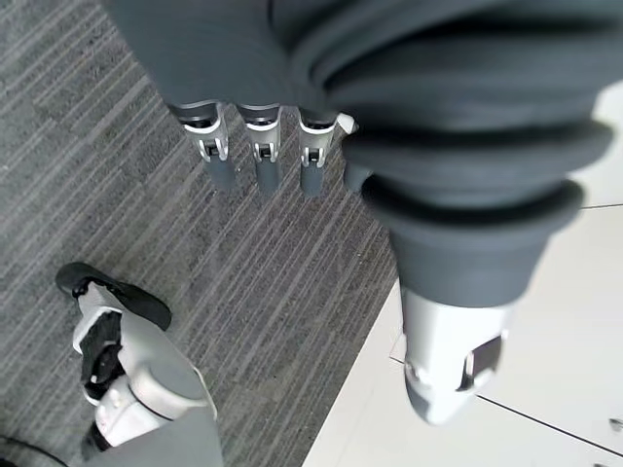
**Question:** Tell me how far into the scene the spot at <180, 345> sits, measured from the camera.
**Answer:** 561 millimetres

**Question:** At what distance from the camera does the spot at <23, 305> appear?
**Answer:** 454 millimetres

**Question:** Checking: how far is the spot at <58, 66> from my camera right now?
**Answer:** 466 millimetres

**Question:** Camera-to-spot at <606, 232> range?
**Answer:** 507 millimetres

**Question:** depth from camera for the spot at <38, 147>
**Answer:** 458 millimetres

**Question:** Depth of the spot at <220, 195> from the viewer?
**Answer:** 594 millimetres

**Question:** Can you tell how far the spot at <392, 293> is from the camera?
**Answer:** 809 millimetres

